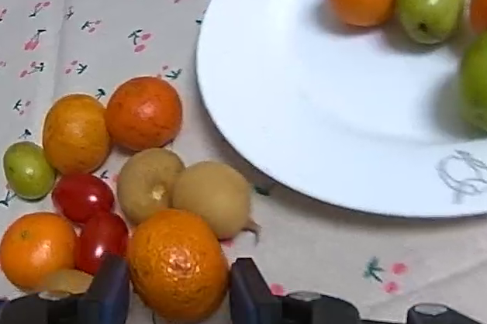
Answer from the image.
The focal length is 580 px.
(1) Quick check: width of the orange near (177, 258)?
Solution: 0.025 m.
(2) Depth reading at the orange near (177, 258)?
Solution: 0.145 m.
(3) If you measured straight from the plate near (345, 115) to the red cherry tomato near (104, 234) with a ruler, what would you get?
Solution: 0.100 m.
